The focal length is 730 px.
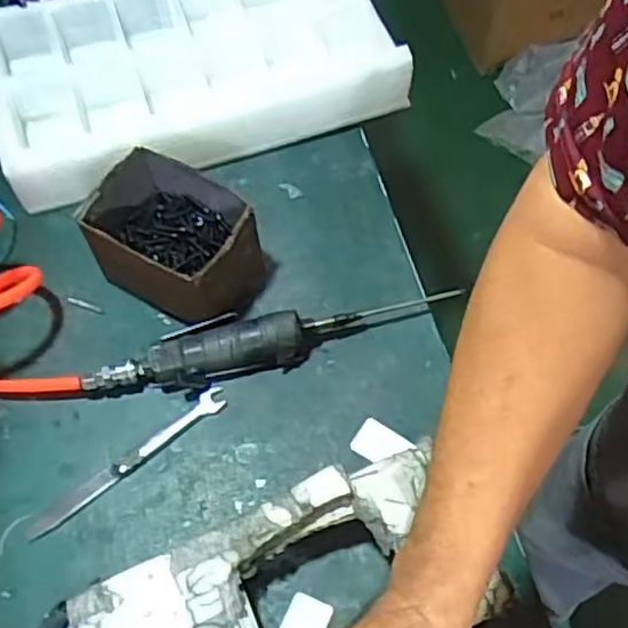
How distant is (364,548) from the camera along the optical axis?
0.621 meters

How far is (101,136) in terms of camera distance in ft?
2.478

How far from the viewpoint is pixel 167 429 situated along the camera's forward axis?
0.672m

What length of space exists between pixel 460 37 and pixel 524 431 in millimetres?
1547

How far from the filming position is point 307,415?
68.8cm

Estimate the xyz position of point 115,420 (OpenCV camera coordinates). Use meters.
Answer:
(-0.179, 0.100, 0.674)

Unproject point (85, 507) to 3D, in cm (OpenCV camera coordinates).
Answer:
(-19.8, 17.1, 63.7)

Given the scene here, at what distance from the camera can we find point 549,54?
182.1cm

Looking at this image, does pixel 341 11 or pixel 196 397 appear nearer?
pixel 196 397

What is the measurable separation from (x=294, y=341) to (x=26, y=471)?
0.263 metres

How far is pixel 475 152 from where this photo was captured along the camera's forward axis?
1749 mm

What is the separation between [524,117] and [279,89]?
1106 millimetres

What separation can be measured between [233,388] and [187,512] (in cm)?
12.1

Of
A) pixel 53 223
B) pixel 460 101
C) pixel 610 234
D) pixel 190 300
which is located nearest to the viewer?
pixel 610 234

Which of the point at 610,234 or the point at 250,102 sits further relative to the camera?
the point at 250,102

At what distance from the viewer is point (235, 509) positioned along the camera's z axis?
25.14 inches

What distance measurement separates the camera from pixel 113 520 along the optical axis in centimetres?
63.2

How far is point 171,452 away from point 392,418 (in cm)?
20.6

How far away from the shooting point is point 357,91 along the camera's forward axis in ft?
2.655

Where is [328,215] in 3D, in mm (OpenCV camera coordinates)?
(17, -102, 786)

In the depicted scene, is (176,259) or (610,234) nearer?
(610,234)

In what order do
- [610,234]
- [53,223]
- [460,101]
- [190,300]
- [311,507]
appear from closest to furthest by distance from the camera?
[610,234] → [311,507] → [190,300] → [53,223] → [460,101]

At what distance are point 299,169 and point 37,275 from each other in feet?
0.976
